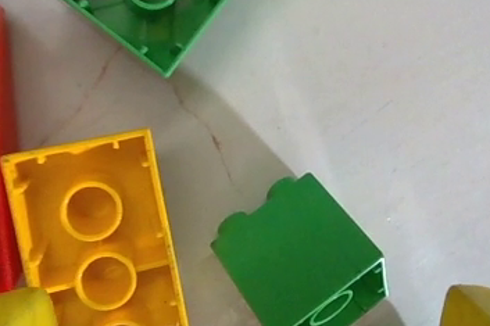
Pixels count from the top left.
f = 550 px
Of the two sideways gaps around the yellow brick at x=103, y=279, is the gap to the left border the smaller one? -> yes
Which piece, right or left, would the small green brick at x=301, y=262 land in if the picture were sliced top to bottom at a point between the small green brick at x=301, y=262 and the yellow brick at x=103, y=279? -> right
